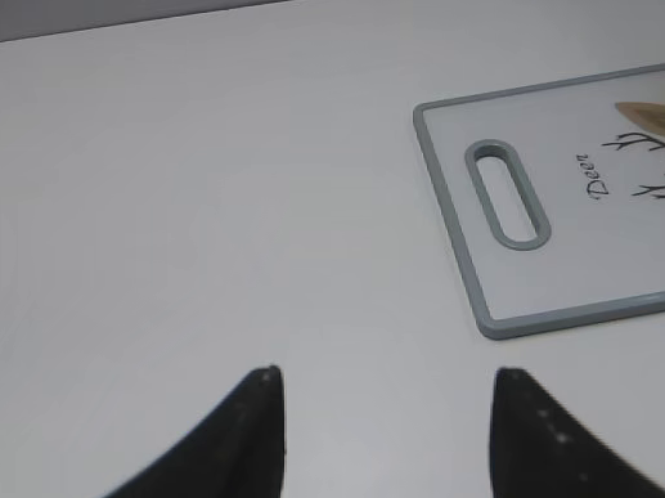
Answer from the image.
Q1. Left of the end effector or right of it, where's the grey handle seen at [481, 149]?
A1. Right.

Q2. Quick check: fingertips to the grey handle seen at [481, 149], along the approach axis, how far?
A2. 38.2 cm.

